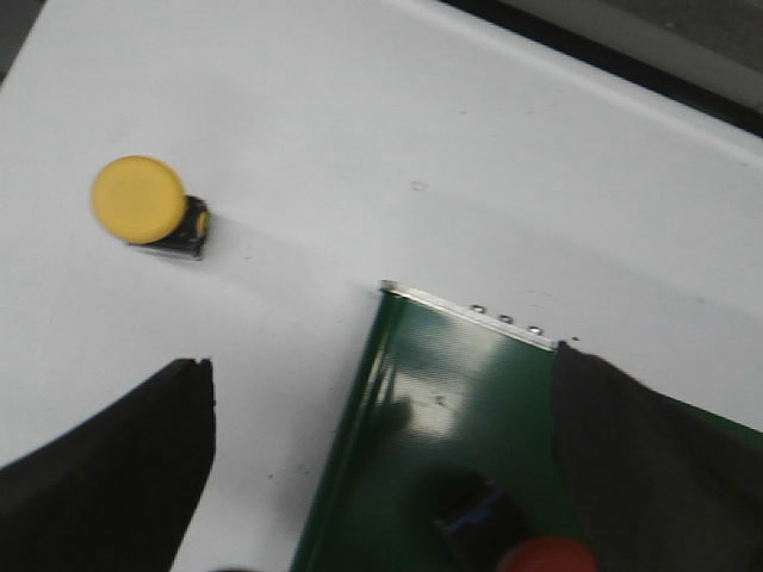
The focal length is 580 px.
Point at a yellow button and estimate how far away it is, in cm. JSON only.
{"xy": [138, 197], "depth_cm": 24.9}
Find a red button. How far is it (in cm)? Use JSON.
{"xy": [544, 553], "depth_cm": 21.7}
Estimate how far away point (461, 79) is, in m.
0.357
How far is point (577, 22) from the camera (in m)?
0.351
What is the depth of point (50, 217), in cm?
31.3
